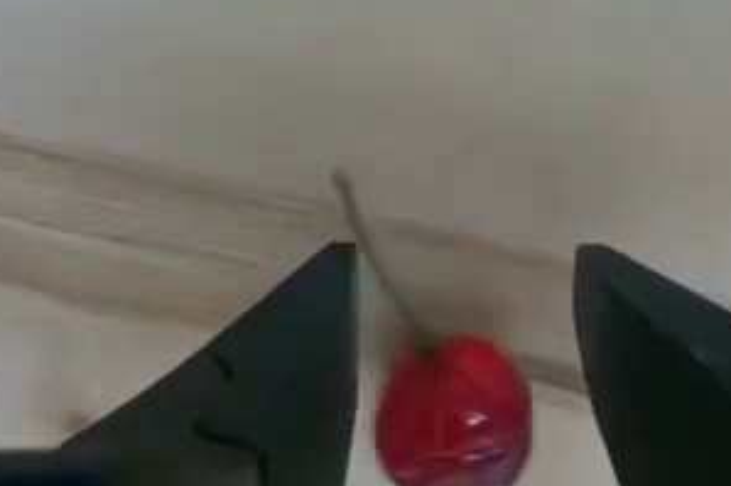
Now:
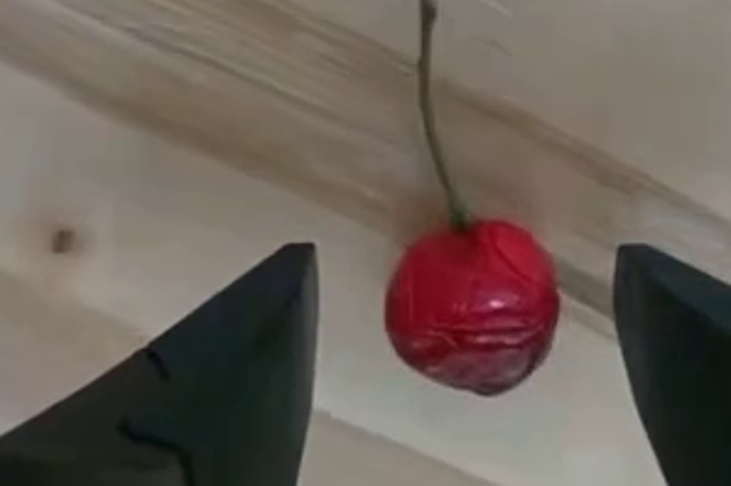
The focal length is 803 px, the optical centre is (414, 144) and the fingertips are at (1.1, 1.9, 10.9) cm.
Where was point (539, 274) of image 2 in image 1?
[507, 382]
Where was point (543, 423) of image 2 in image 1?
out of view
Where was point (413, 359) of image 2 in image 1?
out of view
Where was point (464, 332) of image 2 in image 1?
[448, 453]
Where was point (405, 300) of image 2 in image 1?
[392, 434]
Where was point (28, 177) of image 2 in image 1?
[31, 374]
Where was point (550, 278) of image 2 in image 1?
[519, 382]
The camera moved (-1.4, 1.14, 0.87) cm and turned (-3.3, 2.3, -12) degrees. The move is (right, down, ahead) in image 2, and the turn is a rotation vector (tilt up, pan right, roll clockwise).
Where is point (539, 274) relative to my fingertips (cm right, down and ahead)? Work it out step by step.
Same point in image 1: (507, 382)
Lens distortion: small
With the camera's turn undone = (507, 382) rotated by (3.3, -2.3, 12) degrees = (428, 343)
Shift in x = 428 − 539 = -111 px
Pixels from centre = 428 − 414 = 14 px
Depth = (focal length × move right − pixels from centre × move ahead) ÷ shift = (803 × (-1.4) − 14 × 0.87) ÷ (-111) = (-1124.2 − 12.18) ÷ (-111) = -1136.38 ÷ (-111) = 10.2 cm
Right of the camera = (x − centre x) × depth ÷ focal length = (539 − 414) × 10.2 ÷ 803 = 1.6 cm
Down from the camera = (y − centre y) × depth ÷ focal length = (274 − 144) × 10.2 ÷ 803 = 1.7 cm
From the fingertips = (right, down, depth) − fingertips = (1.6, 1.7, 10.2) − (1.1, 1.9, 10.9) = (0.5, -0.2, -0.7) cm
Between the fingers? yes
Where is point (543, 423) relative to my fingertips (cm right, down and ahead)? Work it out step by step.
Same point in image 1: out of view, so can't triangulate
Depth by eye ≈ 12.9 cm
Right of the camera = (x − centre x) × depth ÷ focal length = (543 − 414) × 12.9 ÷ 803 = 2.1 cm
Down from the camera = (y − centre y) × depth ÷ focal length = (423 − 144) × 12.9 ÷ 803 = 4.5 cm
From the fingertips = (right, down, depth) − fingertips = (2.1, 4.5, 12.9) − (1.1, 1.9, 10.9) = (1.0, 2.6, 2.0) cm
Between the fingers? no
